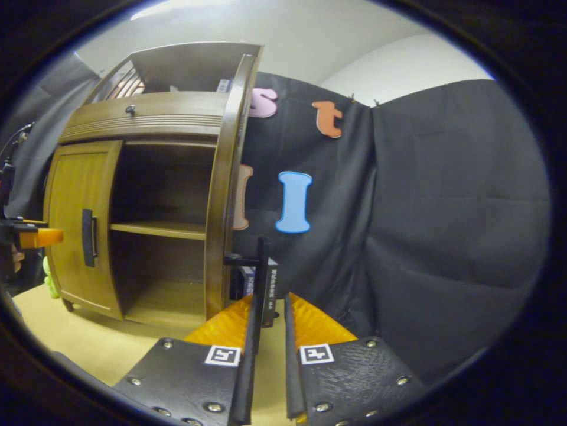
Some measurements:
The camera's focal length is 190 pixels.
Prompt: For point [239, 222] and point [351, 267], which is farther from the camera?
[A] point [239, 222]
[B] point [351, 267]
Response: B

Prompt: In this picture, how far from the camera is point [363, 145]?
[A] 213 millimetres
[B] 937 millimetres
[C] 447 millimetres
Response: B

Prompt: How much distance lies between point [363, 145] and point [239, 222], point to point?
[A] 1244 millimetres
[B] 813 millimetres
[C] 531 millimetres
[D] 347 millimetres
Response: B

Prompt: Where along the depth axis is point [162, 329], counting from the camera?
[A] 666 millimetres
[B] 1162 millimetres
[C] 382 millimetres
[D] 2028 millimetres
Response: C

